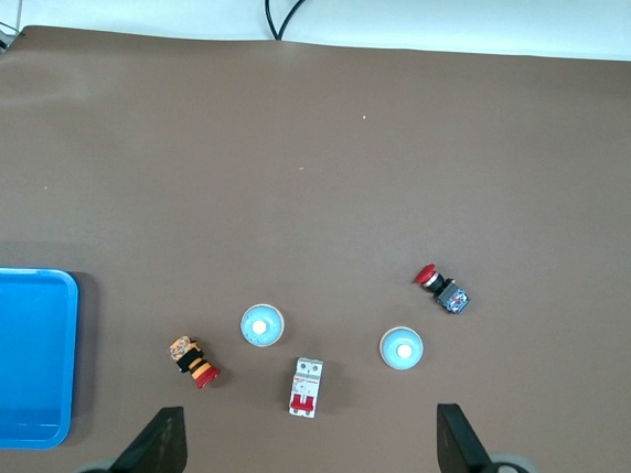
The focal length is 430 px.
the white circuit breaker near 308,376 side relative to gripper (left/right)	left
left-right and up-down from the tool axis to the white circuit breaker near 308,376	left: 3 cm and down: 16 cm
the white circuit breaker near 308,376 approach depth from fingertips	42 cm
